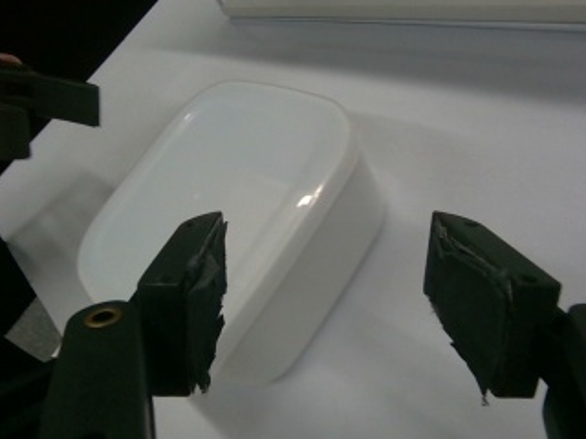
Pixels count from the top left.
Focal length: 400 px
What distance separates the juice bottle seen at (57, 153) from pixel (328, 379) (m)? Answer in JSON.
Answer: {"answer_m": null}
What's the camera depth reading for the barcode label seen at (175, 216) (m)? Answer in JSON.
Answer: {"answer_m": null}
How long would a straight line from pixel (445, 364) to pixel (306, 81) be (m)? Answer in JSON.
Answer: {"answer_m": 0.205}
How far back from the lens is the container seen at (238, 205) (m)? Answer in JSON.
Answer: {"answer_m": 0.157}
